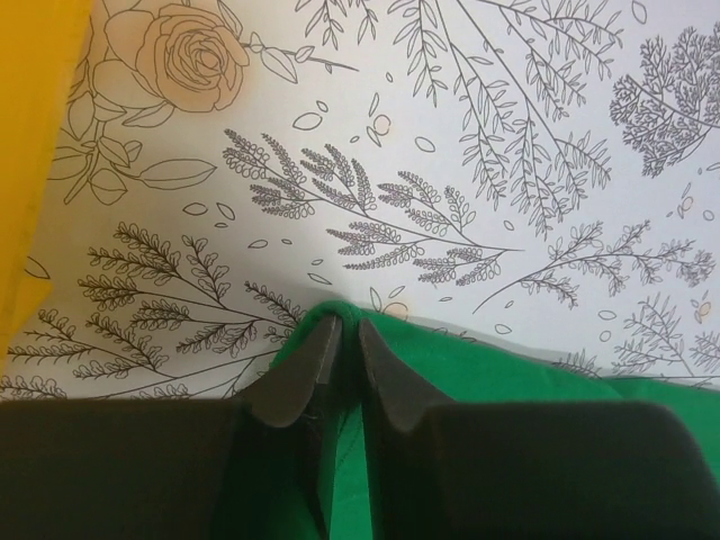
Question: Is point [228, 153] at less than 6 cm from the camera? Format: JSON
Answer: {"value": false}

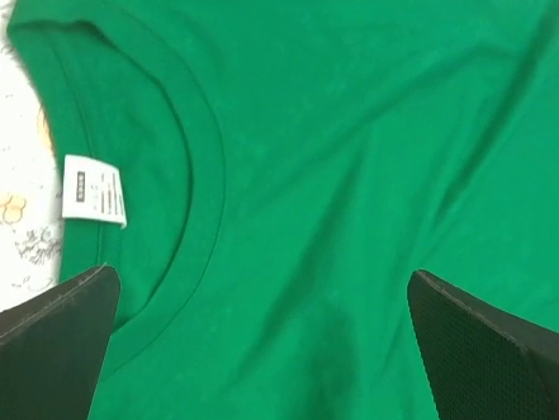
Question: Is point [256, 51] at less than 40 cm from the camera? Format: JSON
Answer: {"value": true}

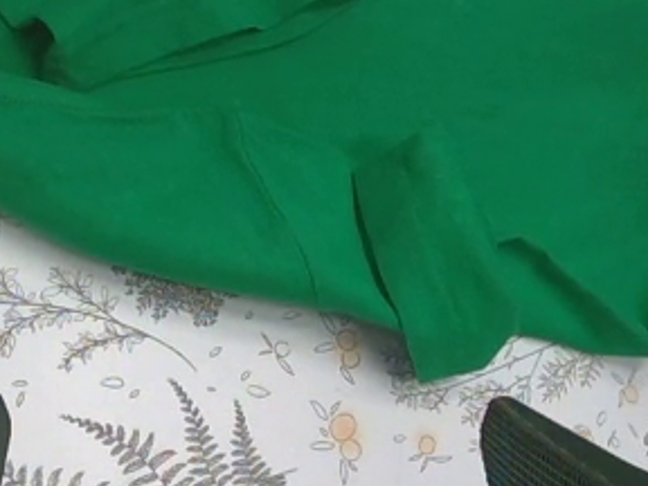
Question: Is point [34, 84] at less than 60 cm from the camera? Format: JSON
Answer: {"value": true}

